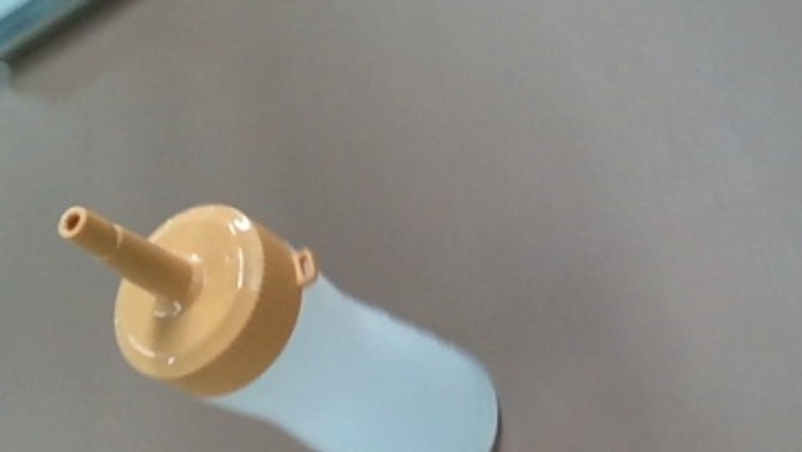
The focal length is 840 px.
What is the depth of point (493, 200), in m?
0.395
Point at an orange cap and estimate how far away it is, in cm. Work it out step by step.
Location: (206, 310)
Opposite edges: (61, 235), (289, 335)
Size in the image = sqrt((289 - 61)^2 + (335 - 235)^2) = 249 px
Real size: about 6.3 cm
Depth = focal length * real size / size in the image = 840 * 6.3 / 249 = 21.3 cm
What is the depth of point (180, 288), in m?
0.226
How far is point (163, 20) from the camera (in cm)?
54.9
